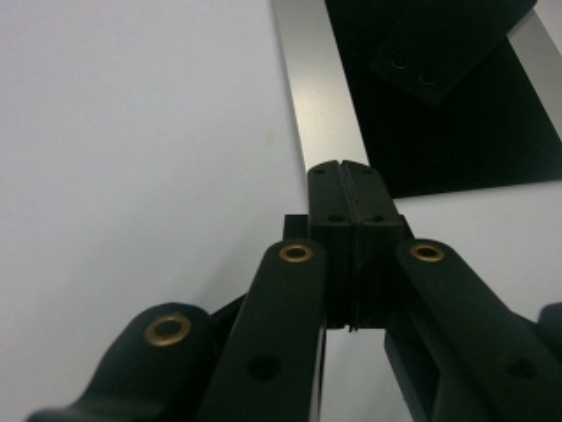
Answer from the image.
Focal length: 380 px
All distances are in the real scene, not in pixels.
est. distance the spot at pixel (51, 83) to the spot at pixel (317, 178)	6.0 in
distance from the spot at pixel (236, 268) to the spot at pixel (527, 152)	6.1 in
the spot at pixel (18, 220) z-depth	6.3 in
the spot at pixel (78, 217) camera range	6.3 in
